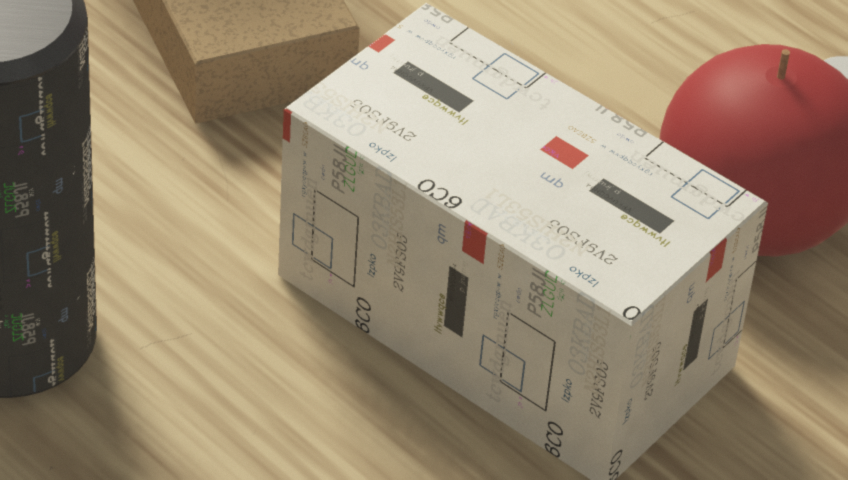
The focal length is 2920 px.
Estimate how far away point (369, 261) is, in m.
0.877
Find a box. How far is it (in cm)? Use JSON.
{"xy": [516, 240], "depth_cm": 83.0}
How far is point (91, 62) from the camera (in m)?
0.979
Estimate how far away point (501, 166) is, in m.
0.851
